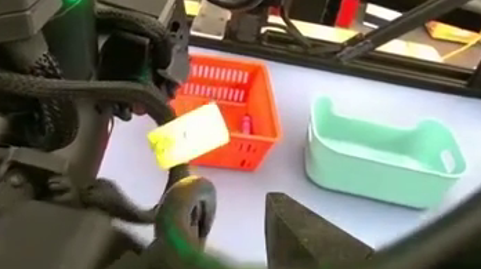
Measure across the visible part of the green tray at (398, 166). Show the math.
Physical size ≈ 15.2 cm
Edges: (308, 139), (463, 172)
Size in pixels = √((463 − 308)² + (172 − 139)²) = 158 px
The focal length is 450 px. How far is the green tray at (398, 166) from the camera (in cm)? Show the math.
Distance from the camera = focal length × physical size ÷ size in pixels = 450 × 15.2 ÷ 158 = 43.3 cm
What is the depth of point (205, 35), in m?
0.670
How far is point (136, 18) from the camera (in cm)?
19.9
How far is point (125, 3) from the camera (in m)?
0.216
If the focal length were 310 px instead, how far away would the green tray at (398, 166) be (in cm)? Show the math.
Distance from the camera = focal length × physical size ÷ size in pixels = 310 × 15.2 ÷ 158 = 29.8 cm
